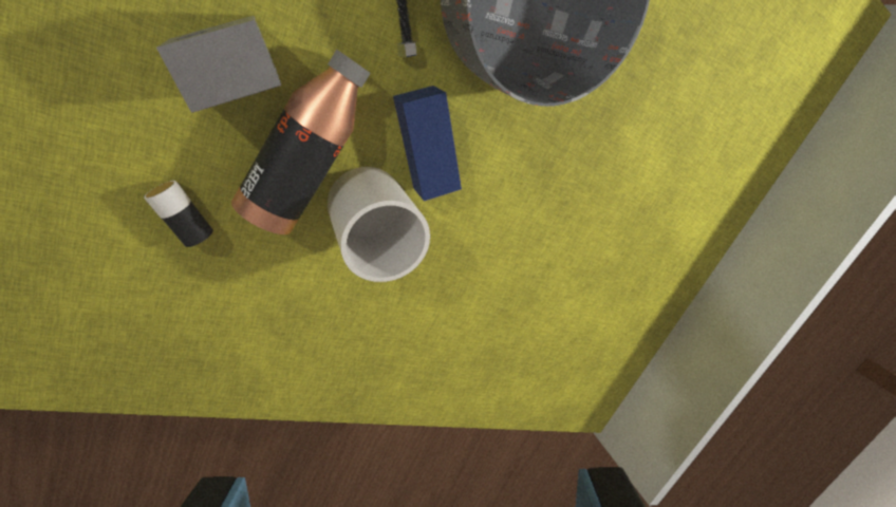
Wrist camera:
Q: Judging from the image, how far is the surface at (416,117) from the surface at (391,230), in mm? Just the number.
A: 114
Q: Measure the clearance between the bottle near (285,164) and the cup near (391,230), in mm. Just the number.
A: 18
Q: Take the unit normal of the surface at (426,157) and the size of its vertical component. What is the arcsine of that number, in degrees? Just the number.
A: 90
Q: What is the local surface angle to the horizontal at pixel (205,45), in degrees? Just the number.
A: 0
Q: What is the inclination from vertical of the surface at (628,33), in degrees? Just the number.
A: 1
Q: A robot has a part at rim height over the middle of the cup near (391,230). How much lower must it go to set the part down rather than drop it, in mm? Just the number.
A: 78
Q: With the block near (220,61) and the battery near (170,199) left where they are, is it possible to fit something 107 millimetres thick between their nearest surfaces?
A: nope
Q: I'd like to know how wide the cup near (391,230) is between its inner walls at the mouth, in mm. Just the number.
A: 66
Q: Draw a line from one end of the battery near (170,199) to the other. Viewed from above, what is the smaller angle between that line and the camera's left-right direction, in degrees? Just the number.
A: 70
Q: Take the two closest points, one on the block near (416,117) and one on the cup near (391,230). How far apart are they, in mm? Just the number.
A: 13
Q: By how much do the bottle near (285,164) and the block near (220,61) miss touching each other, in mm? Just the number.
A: 14
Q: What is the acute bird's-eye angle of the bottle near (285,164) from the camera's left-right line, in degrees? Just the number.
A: 53
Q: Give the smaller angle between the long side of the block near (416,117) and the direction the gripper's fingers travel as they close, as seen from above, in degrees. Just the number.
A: 81
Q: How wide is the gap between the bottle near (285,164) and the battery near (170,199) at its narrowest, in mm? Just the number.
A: 31
